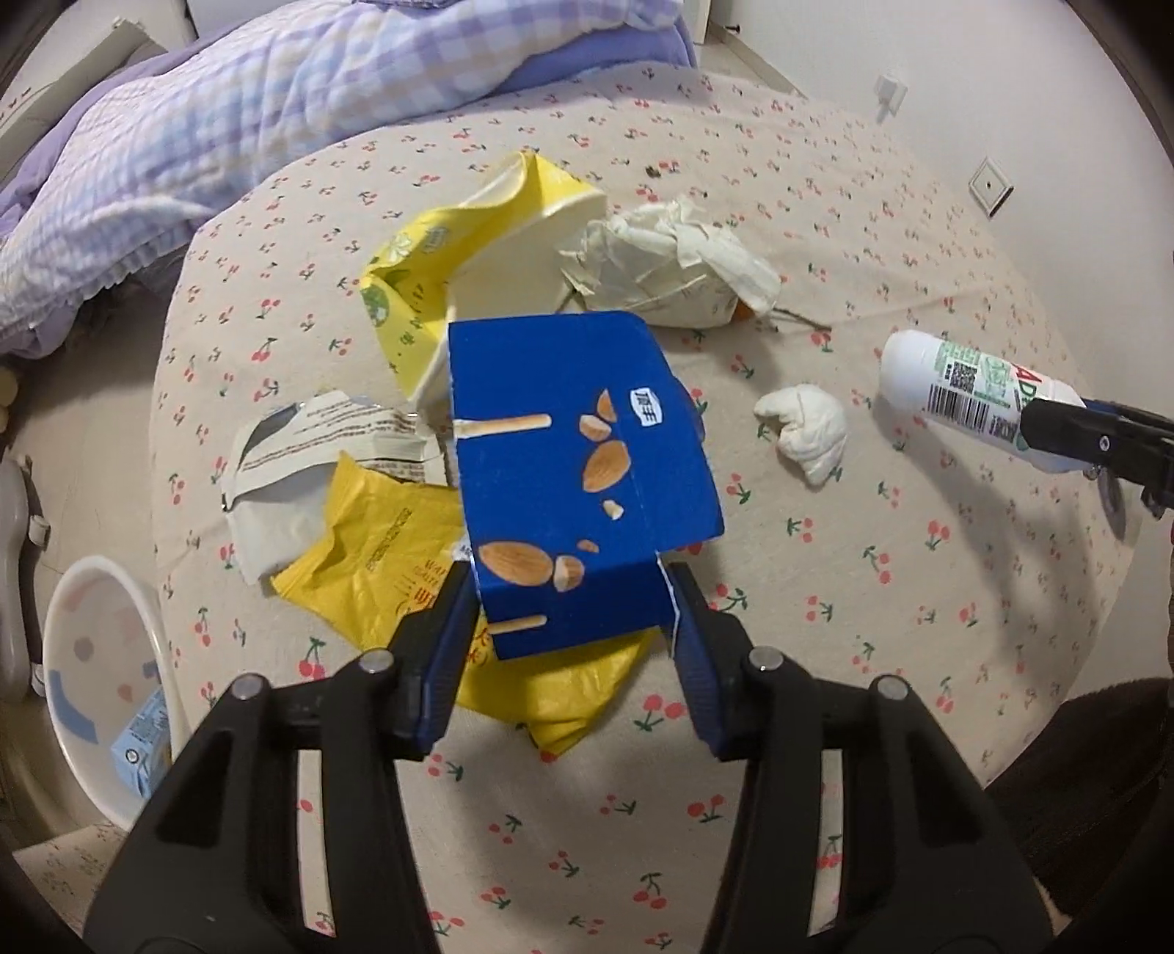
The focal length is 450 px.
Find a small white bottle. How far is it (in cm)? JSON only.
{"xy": [910, 369], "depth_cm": 14.5}
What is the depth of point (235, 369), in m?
0.192
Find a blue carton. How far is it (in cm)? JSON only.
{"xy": [580, 459], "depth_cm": 12.4}
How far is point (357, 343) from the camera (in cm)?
19.4
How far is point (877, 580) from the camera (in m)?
0.153
